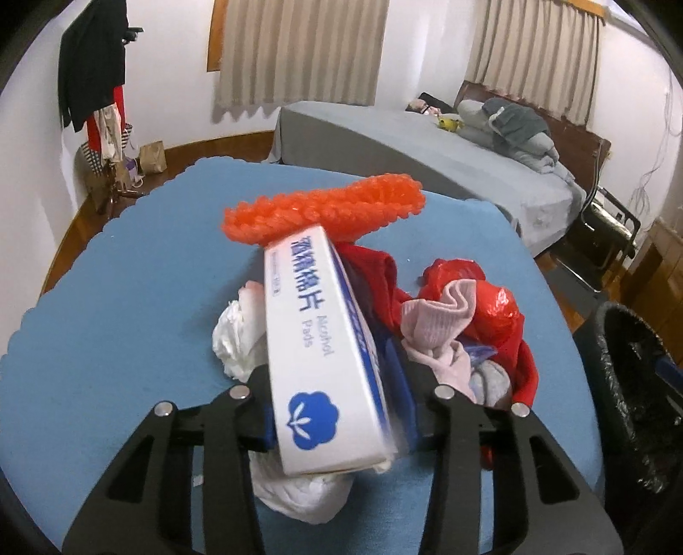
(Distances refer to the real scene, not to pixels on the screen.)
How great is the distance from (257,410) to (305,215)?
90 millimetres

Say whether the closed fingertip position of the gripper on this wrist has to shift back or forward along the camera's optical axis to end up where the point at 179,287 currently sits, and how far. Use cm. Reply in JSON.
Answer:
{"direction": "forward", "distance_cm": 6.3}

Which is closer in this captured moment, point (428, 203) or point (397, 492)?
point (397, 492)

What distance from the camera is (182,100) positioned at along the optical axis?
1431 mm

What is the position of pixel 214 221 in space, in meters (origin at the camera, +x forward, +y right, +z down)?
(0.270, -0.148, -0.067)

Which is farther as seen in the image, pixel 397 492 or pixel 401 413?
pixel 397 492

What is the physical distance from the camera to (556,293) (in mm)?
1083

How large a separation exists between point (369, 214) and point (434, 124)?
2.126 meters

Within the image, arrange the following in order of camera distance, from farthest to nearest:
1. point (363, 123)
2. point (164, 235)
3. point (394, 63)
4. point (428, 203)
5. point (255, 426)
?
point (394, 63)
point (363, 123)
point (428, 203)
point (164, 235)
point (255, 426)

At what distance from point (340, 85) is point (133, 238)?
2.552 meters

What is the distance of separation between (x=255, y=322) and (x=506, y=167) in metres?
1.358

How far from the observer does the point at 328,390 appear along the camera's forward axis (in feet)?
0.237

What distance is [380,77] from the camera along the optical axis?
2.190 metres

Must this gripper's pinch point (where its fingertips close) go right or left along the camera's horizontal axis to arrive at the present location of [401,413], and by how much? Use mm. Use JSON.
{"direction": "right", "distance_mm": 18}

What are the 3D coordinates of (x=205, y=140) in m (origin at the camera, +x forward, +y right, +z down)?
(1.787, -1.182, -1.195)

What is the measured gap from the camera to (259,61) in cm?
148.6

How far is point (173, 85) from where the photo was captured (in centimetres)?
129.1

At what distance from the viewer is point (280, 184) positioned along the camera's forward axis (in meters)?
0.354

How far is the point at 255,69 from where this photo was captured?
5.020 feet

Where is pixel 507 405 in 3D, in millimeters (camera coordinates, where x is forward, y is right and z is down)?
(107, 87, 67)

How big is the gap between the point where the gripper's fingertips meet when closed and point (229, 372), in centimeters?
7.1

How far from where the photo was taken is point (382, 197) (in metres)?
0.129

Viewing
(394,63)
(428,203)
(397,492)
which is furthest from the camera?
(394,63)

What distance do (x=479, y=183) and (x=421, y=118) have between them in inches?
61.26

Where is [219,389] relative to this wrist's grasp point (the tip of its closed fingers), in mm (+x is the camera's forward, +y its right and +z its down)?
(7, -76, 33)

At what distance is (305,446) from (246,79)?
2370mm

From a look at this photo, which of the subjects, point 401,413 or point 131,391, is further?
point 131,391
